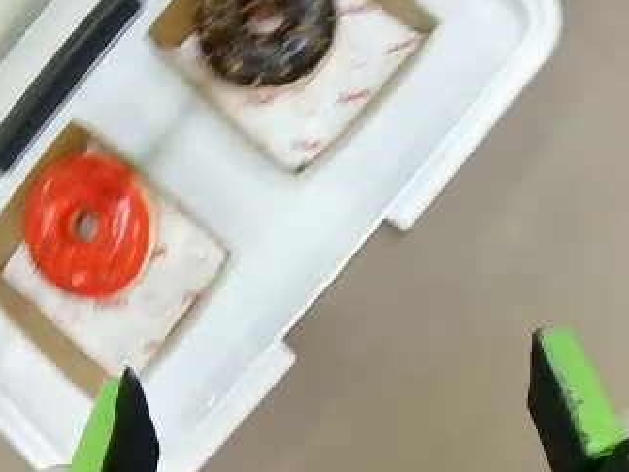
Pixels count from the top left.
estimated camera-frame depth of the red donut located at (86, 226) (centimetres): 43
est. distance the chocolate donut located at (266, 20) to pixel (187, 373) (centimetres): 23
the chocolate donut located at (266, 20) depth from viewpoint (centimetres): 43
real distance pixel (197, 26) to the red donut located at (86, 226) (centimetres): 15
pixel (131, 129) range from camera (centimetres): 46
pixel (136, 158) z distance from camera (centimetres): 46
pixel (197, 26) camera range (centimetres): 43
